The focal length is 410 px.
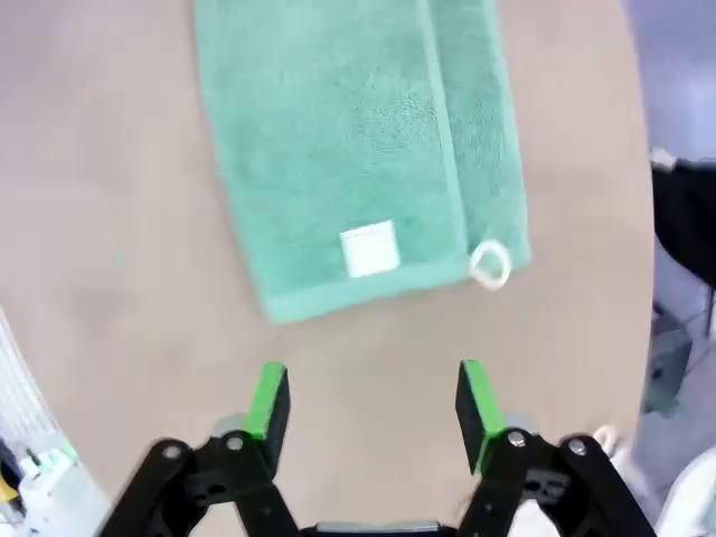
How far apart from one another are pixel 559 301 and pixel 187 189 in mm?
290

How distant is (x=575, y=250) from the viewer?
28.3 cm

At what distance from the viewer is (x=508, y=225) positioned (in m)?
0.27

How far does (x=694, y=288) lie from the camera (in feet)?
4.26

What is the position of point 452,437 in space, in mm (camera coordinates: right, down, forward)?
(81, 140, 331)

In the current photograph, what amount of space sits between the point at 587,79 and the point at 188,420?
42.3cm

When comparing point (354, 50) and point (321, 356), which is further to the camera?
point (321, 356)

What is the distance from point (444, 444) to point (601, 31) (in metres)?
0.37

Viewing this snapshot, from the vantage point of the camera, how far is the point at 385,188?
0.26 m

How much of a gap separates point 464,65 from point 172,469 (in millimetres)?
267

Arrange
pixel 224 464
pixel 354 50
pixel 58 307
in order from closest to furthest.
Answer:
1. pixel 224 464
2. pixel 354 50
3. pixel 58 307

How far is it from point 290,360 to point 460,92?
0.745ft

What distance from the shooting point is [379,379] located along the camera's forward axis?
30.9 cm

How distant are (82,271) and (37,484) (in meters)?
0.47

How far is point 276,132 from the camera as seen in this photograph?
9.73 inches

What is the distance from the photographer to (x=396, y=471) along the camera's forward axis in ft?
1.12

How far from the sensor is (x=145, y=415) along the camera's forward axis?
12.42 inches

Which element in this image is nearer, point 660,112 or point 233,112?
point 233,112

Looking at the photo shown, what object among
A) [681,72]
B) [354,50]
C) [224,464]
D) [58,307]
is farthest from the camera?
[681,72]

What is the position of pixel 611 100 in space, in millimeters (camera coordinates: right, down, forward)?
(191, -135, 247)

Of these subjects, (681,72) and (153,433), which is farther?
(681,72)

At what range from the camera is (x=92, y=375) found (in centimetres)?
30.2

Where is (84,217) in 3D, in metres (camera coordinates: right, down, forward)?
(-0.210, -0.046, 0.258)
